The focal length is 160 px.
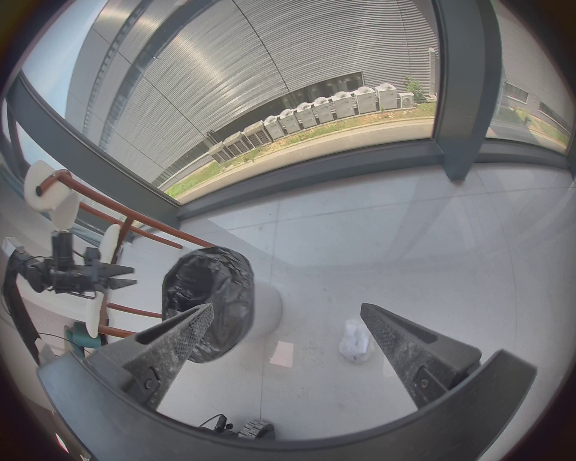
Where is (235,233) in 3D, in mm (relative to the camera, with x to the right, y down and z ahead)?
(-223, 11, 663)

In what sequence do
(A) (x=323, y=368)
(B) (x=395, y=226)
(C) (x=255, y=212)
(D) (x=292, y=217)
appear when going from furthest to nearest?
(C) (x=255, y=212) > (D) (x=292, y=217) > (B) (x=395, y=226) > (A) (x=323, y=368)

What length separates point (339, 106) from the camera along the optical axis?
0.38m

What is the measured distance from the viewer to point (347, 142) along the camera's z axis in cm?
48.8

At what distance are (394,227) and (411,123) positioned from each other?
0.36m

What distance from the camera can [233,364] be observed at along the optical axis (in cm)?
42.5

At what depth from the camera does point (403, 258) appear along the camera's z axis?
35.6 cm

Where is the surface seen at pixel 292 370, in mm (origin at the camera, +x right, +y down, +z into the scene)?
(16, 398, 353)

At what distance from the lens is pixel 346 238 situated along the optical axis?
0.45m

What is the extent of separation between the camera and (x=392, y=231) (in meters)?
0.40

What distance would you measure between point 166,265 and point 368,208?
1.15 m

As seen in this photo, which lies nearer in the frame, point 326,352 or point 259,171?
point 326,352

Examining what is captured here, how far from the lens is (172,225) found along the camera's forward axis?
89.9cm

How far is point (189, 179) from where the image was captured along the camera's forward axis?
71.9 cm

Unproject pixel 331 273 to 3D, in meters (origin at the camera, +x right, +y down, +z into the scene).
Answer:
(0.126, 0.122, 0.430)

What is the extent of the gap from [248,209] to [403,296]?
2.130 ft

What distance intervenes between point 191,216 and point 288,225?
68.6cm

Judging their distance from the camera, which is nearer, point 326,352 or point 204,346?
point 204,346

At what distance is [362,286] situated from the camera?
1.243 feet

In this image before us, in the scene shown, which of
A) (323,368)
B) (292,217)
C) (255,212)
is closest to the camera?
(323,368)

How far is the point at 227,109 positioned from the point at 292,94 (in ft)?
0.69

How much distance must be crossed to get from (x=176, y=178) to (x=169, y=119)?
36.4cm

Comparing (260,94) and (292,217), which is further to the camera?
(292,217)
